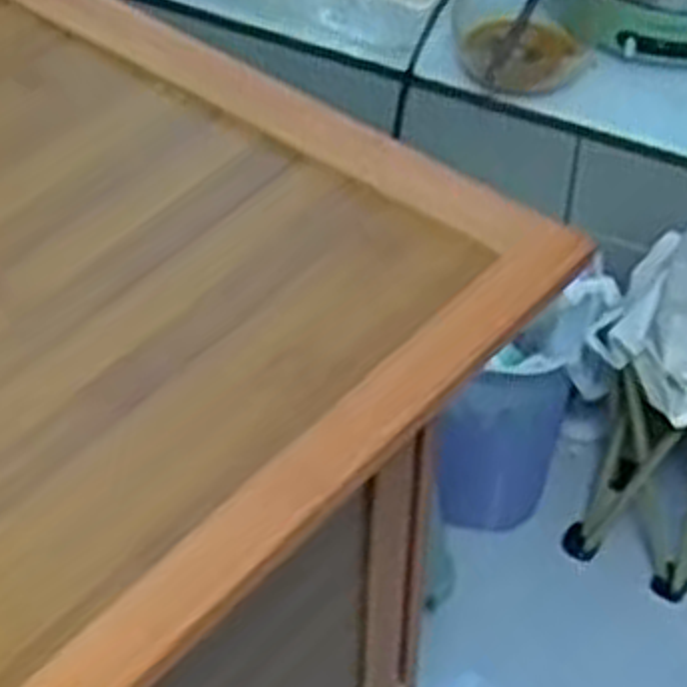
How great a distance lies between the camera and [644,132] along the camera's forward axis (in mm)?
1547

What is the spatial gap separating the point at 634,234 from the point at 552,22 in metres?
0.246

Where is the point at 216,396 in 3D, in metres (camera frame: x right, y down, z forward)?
(-0.040, 0.017, 0.481)

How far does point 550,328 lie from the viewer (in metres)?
1.620

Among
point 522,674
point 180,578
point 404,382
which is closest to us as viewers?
point 180,578

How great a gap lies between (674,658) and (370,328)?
1.227m

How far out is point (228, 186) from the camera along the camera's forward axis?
55.3cm

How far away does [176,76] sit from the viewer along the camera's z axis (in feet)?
1.954

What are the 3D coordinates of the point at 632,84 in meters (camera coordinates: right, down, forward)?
(0.306, -0.276, 1.558)

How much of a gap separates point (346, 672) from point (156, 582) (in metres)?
0.310

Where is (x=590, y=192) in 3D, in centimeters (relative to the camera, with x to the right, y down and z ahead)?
(26.8, -16.4, 159.9)

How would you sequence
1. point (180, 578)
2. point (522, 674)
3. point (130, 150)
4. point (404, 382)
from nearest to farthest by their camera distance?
point (180, 578) < point (404, 382) < point (130, 150) < point (522, 674)

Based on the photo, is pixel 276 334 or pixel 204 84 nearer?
pixel 276 334

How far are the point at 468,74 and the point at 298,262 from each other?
1.033 meters

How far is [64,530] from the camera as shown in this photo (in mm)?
449

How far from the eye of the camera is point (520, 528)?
172.7cm

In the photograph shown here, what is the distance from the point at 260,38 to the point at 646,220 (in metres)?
0.470

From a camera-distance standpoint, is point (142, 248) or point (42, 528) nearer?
point (42, 528)

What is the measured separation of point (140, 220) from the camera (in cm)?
54.1

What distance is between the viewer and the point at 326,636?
0.695m

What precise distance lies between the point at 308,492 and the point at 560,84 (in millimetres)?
1180

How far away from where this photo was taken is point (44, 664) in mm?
417

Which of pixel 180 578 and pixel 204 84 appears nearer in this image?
pixel 180 578
